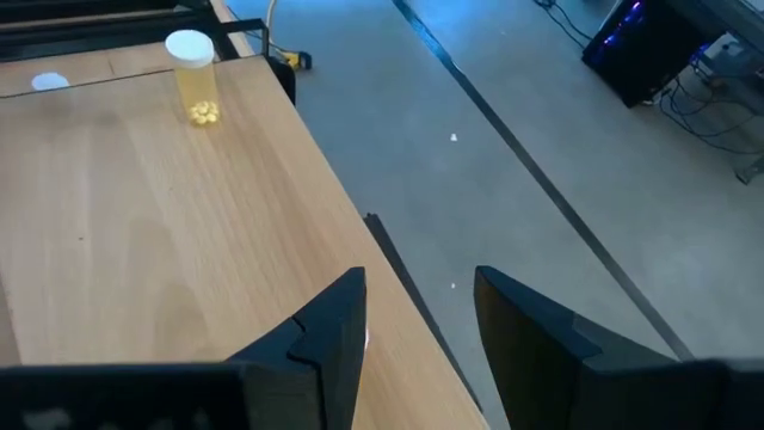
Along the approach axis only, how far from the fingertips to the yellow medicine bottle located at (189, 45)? 15.9 centimeters.
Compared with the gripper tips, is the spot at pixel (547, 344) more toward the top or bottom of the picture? Bottom.
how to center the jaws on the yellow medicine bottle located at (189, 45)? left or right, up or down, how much Left: 13.3 centimeters, then up: 7.0 centimeters.
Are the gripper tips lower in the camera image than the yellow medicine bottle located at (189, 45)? Yes.
